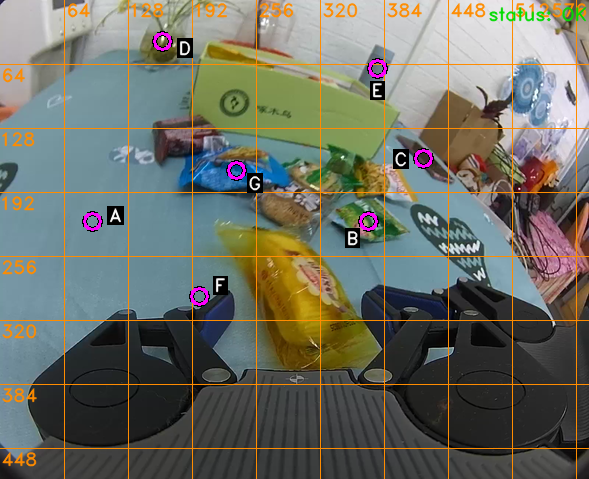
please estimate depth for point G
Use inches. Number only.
8.8
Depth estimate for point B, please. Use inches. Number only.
9.8
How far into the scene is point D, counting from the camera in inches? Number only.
16.9
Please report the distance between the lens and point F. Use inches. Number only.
6.4
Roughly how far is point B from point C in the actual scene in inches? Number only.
13.8
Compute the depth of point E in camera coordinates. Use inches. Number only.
23.3
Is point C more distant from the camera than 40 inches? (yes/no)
no
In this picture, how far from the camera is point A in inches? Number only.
6.5
